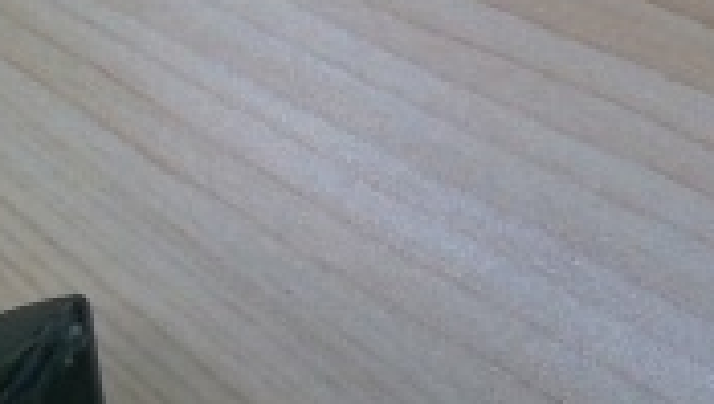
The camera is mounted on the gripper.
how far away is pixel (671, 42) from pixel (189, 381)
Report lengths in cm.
8 centimeters
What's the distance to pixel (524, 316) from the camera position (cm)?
10 centimeters
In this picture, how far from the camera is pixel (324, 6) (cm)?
13 centimeters
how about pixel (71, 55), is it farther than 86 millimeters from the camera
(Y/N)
Y
